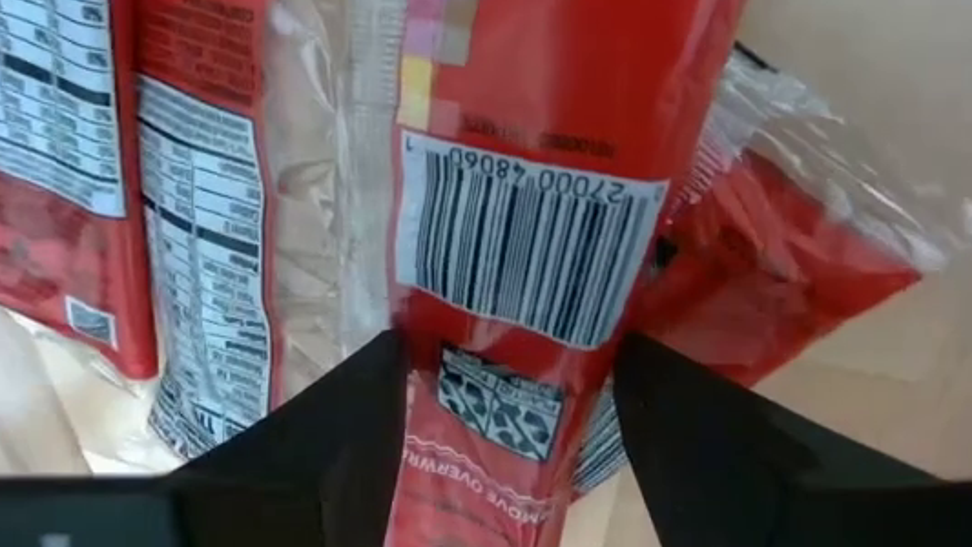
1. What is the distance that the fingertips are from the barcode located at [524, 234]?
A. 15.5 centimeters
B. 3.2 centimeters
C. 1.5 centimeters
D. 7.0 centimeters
B
